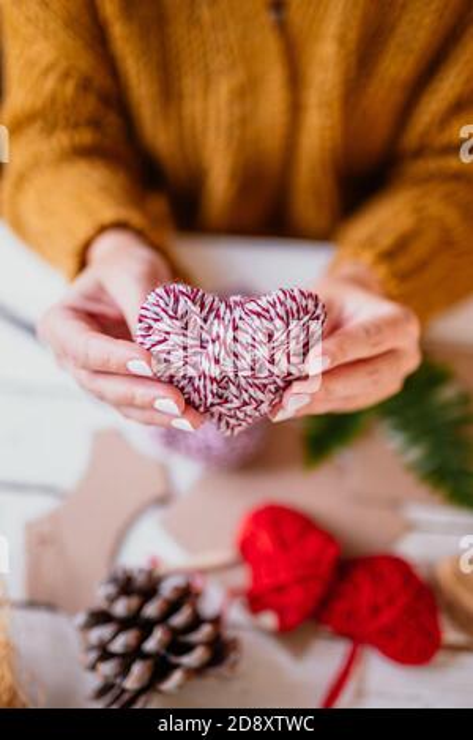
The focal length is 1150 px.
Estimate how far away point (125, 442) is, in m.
0.596
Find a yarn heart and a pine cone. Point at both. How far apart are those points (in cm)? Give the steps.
Yarn heart: pixel (230, 347), depth ≈ 40.2 cm
Pine cone: pixel (148, 636), depth ≈ 52.2 cm
Gap across the image ≈ 13.4 cm
Depth gap = 52.2 - 40.2 = 12.0 cm
Distance = sqrt(gap across the image^2 + depth gap^2) = sqrt(13.4^2 + 12.0^2) = 18.0 cm
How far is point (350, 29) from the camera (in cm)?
47.6
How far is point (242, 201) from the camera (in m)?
0.613
